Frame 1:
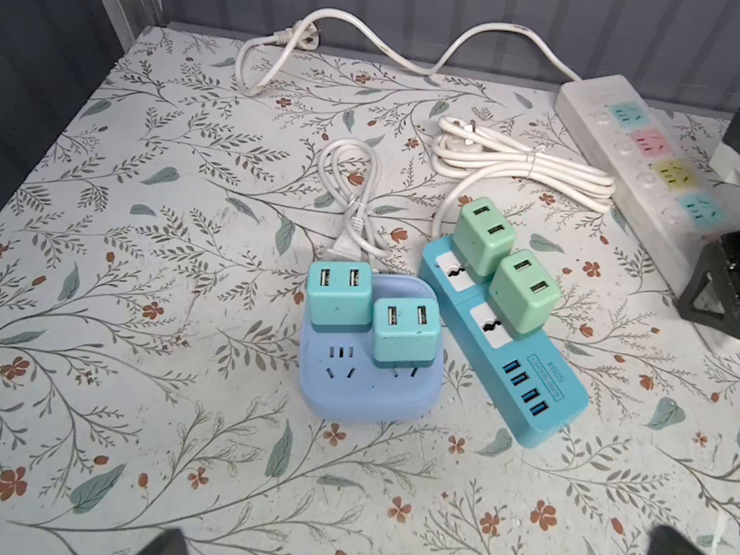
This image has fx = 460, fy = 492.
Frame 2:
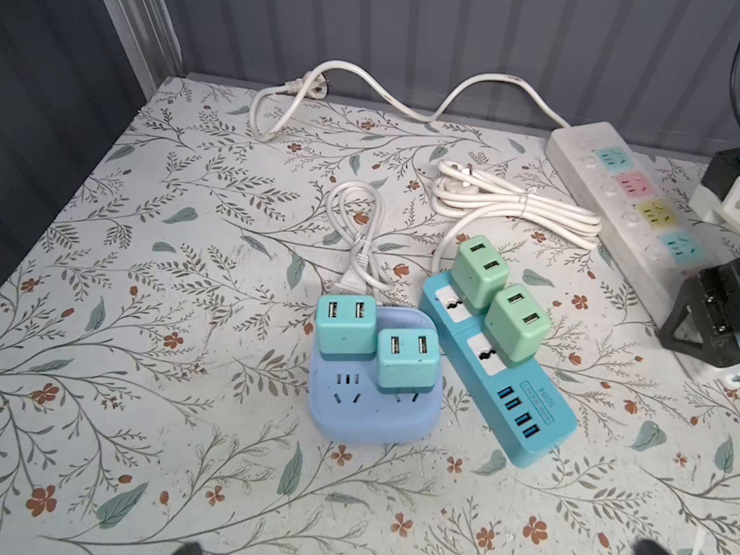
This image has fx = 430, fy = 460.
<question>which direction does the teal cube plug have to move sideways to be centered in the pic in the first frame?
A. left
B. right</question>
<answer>A</answer>
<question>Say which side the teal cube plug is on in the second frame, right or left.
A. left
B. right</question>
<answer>B</answer>
